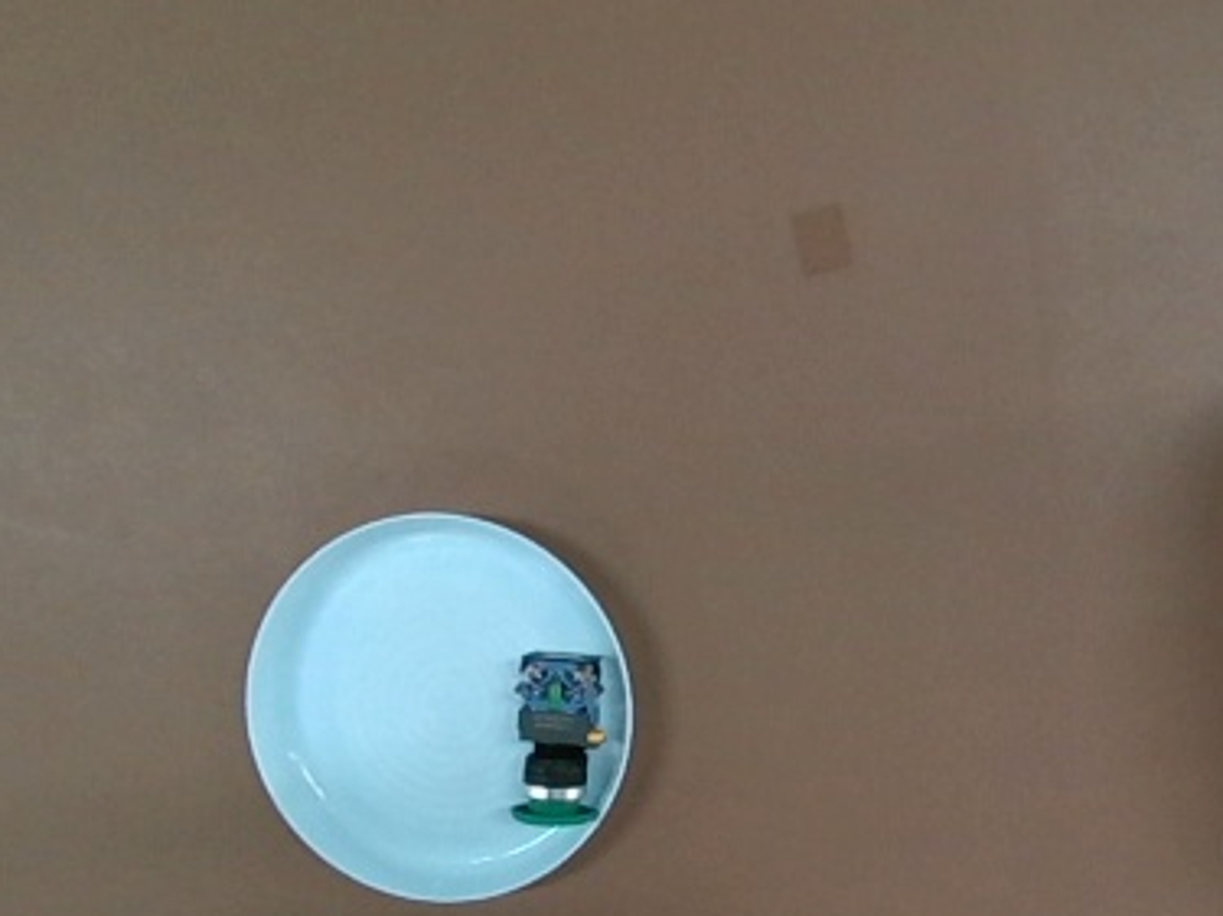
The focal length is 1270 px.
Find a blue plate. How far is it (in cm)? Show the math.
Pixel: (389, 647)
Endpoints: (440, 516), (440, 901)
Span in pixels = 901 - 516 = 385 px
Actual span: about 18.3 cm
Depth = focal length * actual span / span in pixels = 1270 * 18.3 / 385 = 60.4 cm
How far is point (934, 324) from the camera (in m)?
0.577
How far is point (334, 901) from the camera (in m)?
0.624
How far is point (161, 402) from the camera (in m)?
0.606
